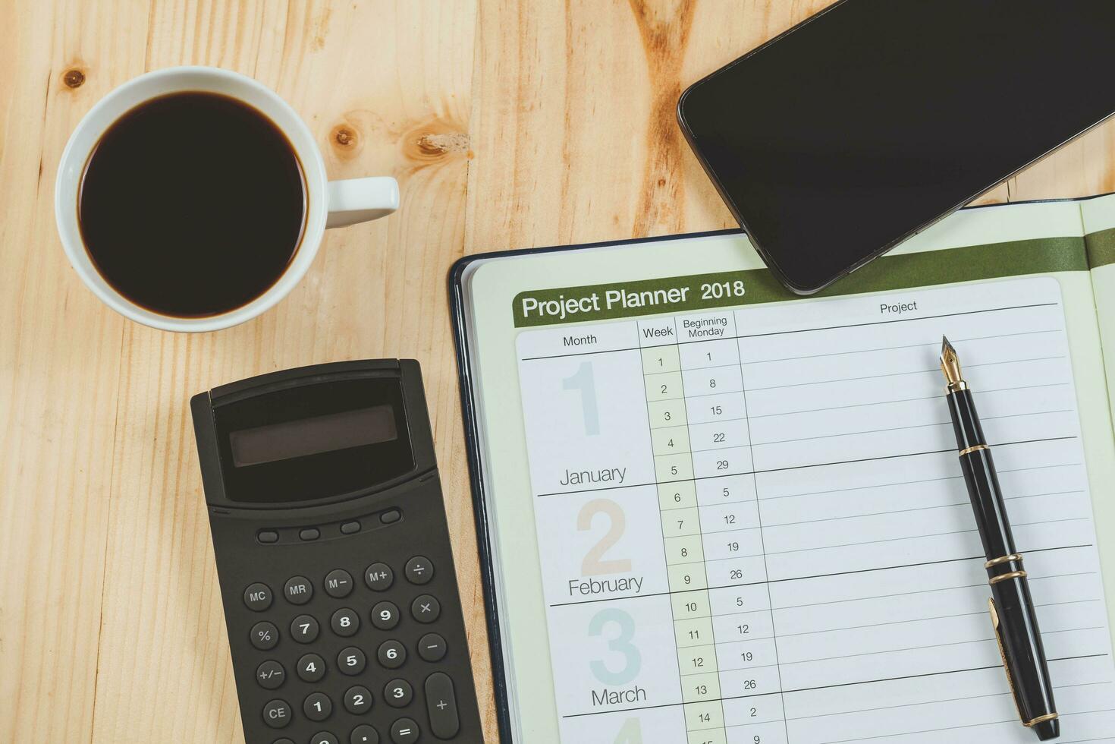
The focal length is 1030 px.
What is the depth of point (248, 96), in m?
0.324
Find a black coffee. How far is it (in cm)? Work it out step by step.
Position in the image: (192, 204)
Edge pixels: (89, 251), (296, 157)
Size in pixels = √((296 − 89)² + (251 − 157)²) = 227 px
Actual size ≈ 7.3 cm
Depth = focal length × actual size / size in pixels = 1030 × 7.3 / 227 = 33.1 cm
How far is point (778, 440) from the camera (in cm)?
37.4
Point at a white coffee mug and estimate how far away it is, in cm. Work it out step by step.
Position in the image: (296, 130)
Edge pixels: (58, 178), (396, 201)
Size in pixels = √((396 − 58)² + (201 − 178)²) = 339 px
Actual size ≈ 10.5 cm
Depth = focal length × actual size / size in pixels = 1030 × 10.5 / 339 = 31.9 cm
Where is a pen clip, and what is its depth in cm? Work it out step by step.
Position in the image: (1005, 660)
Edge pixels: (988, 598), (1024, 724)
Size in pixels = √((1024 − 988)² + (724 − 598)²) = 131 px
Actual size ≈ 4.6 cm
Depth = focal length × actual size / size in pixels = 1030 × 4.6 / 131 = 36.2 cm
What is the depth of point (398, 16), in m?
0.376
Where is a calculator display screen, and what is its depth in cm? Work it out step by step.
Position in the image: (312, 439)
Edge pixels: (221, 458), (406, 424)
Size in pixels = √((406 − 221)² + (458 − 424)²) = 188 px
Actual size ≈ 6.4 cm
Depth = focal length × actual size / size in pixels = 1030 × 6.4 / 188 = 35.1 cm
